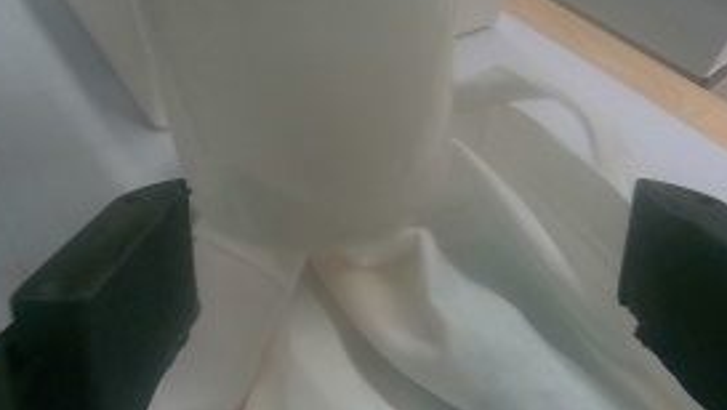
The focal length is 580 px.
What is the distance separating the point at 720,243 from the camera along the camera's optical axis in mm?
75

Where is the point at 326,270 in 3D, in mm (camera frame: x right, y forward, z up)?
(-16, 250, -28)

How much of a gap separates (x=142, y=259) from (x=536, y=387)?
16.1 cm

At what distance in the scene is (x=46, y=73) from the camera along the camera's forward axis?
33.4 centimetres

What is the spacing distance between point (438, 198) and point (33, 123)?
0.224m

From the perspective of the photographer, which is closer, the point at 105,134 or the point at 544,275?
the point at 544,275

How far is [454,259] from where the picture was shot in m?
0.230

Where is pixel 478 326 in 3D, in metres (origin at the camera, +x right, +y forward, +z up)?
(0.041, 0.210, -0.043)

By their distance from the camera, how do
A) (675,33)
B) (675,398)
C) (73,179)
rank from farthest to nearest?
(675,33)
(73,179)
(675,398)

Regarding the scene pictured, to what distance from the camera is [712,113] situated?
45.2 cm

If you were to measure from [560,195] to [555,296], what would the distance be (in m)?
0.036

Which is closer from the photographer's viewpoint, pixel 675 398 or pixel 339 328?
pixel 675 398

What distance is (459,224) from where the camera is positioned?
22.8 cm

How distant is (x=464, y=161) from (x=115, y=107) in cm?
21.0

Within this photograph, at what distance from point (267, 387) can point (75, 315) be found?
0.175m

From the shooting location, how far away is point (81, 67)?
342 millimetres

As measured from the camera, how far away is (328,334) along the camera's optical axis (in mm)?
247

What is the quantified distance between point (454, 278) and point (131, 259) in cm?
16.7

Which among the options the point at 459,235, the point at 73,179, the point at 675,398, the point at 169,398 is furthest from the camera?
the point at 73,179

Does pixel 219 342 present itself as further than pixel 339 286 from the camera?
No

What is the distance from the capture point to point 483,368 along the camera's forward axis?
0.203 m

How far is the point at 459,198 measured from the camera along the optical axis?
225 millimetres

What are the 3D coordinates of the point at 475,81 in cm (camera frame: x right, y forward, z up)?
(4.4, 22.7, 4.9)
